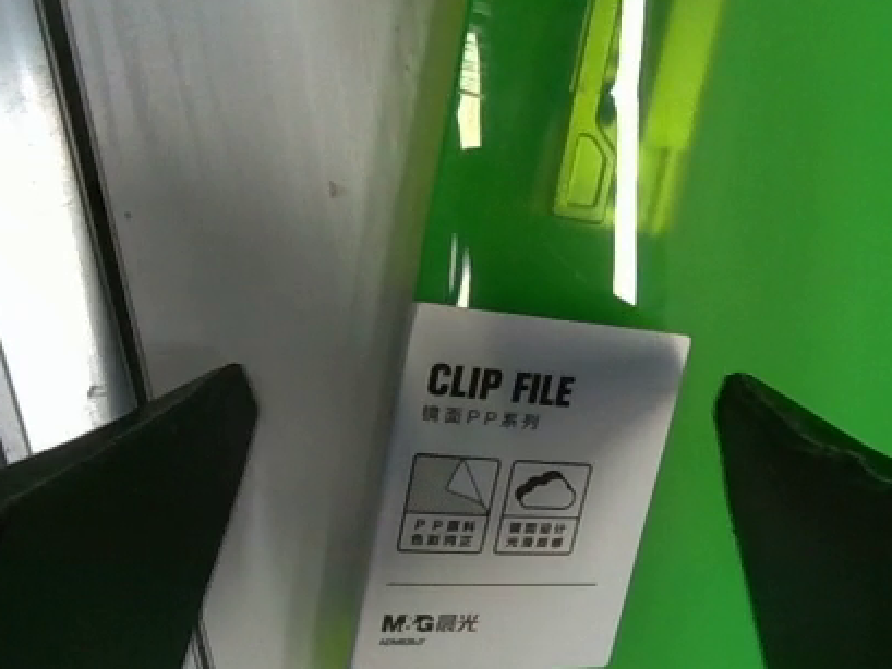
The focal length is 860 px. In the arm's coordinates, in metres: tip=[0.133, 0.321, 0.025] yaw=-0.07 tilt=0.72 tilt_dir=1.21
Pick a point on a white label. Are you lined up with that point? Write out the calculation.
White label: at (528, 436)
Where the gripper would land if lowered straight down: (481, 393)
Error right in the image ≈ 0.008 m
Error up in the image ≈ -0.008 m
Image right, in the arm's axes = (cos(yaw), sin(yaw)) = (cos(-0.07), sin(-0.07)) = (0.998, -0.070)
Image up, in the arm's axes = (-sin(yaw), cos(yaw)) = (0.070, 0.998)
Move = error right · image right + error up · image up = 0.008 · (0.998, -0.070) + (-0.008) · (0.070, 0.998) = (0.007, -0.009) m
New position = tip + move = (0.133, 0.321) + (0.007, -0.009) = (0.140, 0.312) m
Distance to move = √(0.007² + (-0.009)²) = 0.011 m
Lined up (within 0.02 m)? 0.011 < 0.02, so yes
